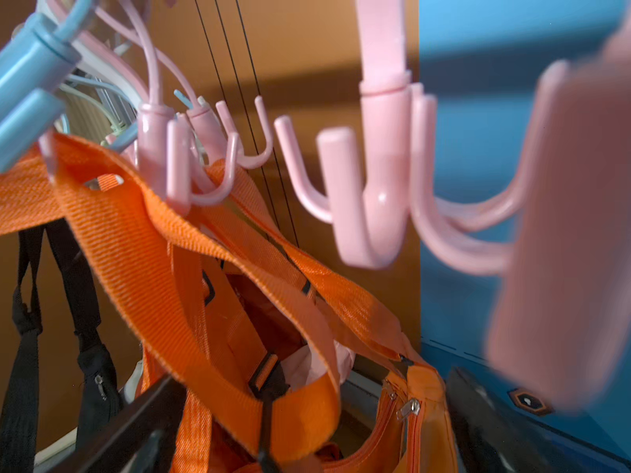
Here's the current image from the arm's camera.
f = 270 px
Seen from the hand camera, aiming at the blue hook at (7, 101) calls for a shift up.
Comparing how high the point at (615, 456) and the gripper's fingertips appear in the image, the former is lower.
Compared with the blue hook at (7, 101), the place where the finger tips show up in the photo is lower.
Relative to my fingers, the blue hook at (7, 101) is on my left.
